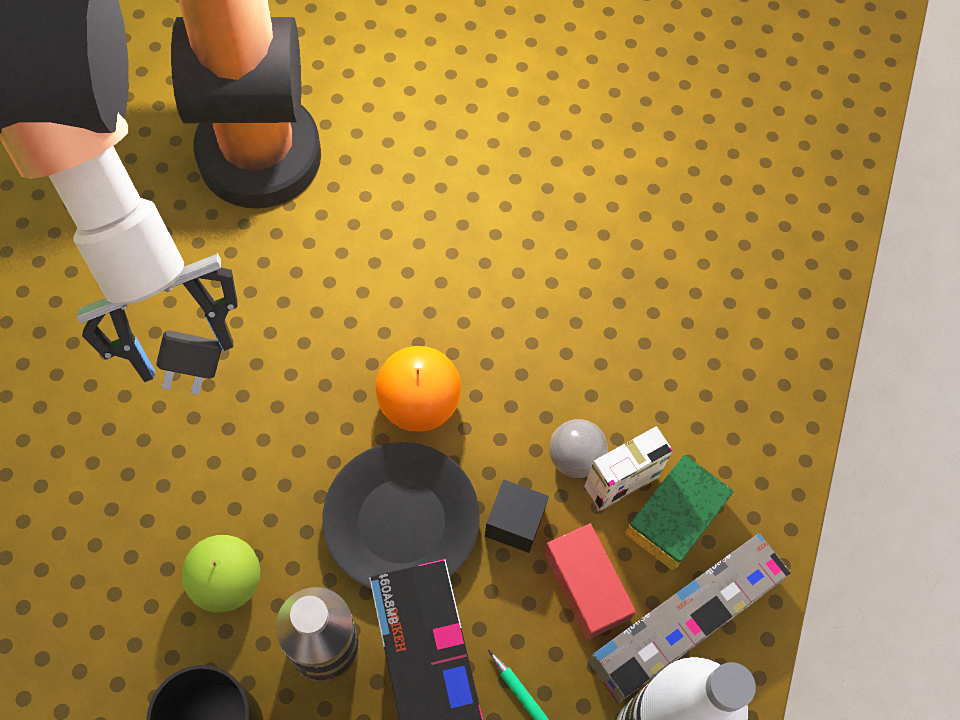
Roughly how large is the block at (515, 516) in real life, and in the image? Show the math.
Physical span ≈ 5.5 cm
Edge pixels: (505, 543), (526, 488)
Span in the image = √((526 - 505)² + (543 - 488)²) = 59 px
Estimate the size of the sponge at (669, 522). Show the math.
Physical span ≈ 9.5 cm
Edge pixels: (648, 551), (708, 472)
Span in the image = √((708 - 648)² + (551 - 472)²) = 99 px
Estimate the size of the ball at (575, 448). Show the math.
Physical span ≈ 5.5 cm
Edge pixels: (558, 469), (595, 425)
Span in the image = √((595 - 558)² + (469 - 425)²) = 57 px
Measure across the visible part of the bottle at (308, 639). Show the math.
Physical span ≈ 6.1 cm
Edge pixels: (284, 651), (351, 618)
Span in the image = √((351 - 284)² + (651 - 618)²) = 75 px
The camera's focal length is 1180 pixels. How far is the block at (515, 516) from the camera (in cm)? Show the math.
Depth = focal length × physical span / span in the image = 1180 × 5.5 / 59 = 110.0 cm
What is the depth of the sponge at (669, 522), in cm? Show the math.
Depth = focal length × physical span / span in the image = 1180 × 9.5 / 99 = 113.2 cm
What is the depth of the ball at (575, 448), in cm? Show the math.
Depth = focal length × physical span / span in the image = 1180 × 5.5 / 57 = 113.9 cm
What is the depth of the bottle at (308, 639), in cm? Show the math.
Depth = focal length × physical span / span in the image = 1180 × 6.1 / 75 = 96.0 cm
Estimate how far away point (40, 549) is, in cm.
110.8
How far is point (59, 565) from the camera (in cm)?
110.2
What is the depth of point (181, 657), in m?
1.072
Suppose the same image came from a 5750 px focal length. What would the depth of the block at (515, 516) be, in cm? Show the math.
Depth = focal length × physical span / span in the image = 5750 × 5.5 / 59 = 536.0 cm
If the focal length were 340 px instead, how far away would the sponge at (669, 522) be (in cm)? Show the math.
Depth = focal length × physical span / span in the image = 340 × 9.5 / 99 = 32.6 cm
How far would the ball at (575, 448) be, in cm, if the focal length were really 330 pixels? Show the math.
Depth = focal length × physical span / span in the image = 330 × 5.5 / 57 = 31.8 cm
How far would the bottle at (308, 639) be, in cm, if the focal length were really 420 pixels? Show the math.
Depth = focal length × physical span / span in the image = 420 × 6.1 / 75 = 34.2 cm
